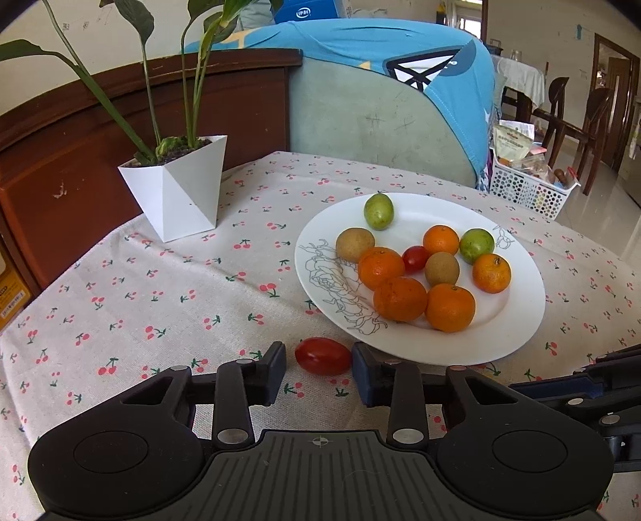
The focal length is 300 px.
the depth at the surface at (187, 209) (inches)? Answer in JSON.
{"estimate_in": 10}
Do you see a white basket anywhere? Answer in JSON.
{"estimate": true}
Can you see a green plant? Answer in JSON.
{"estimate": true}
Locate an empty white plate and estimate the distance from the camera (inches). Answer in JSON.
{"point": null, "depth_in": null}
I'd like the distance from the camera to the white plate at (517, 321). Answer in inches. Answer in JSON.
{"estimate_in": 7}
